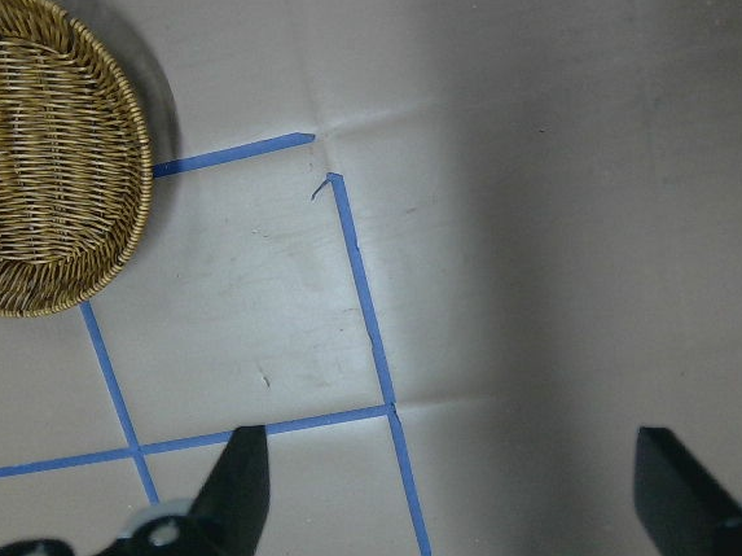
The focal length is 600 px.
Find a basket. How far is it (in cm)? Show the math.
Pixel: (62, 161)
Endpoints: (61, 8), (61, 309)
Size in pixels = 309 - 8 = 301 px
Actual size ≈ 22.3 cm
Distance from the camera = focal length * actual size / size in pixels = 600 * 22.3 / 301 = 44.5 cm
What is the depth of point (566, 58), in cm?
43.4
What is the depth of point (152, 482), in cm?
54.7
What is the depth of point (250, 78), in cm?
45.5
